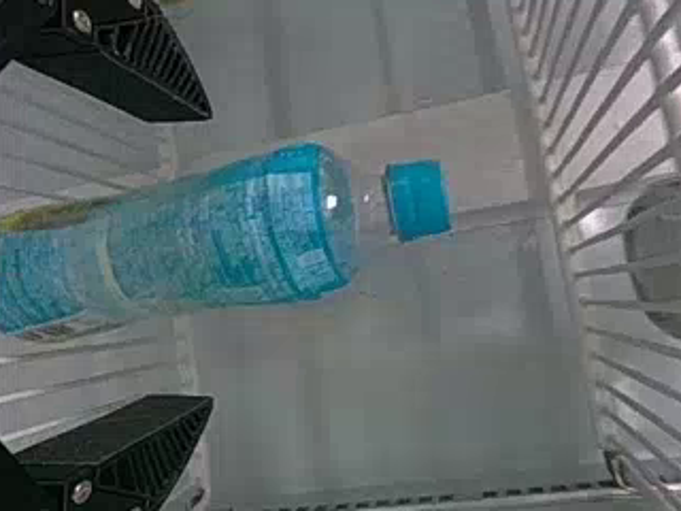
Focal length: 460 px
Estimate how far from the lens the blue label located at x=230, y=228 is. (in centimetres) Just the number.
17.2
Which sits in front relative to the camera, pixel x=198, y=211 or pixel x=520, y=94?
pixel x=198, y=211
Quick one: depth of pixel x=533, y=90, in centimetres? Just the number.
30.4
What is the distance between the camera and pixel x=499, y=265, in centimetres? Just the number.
33.5
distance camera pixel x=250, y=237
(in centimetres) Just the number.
17.1
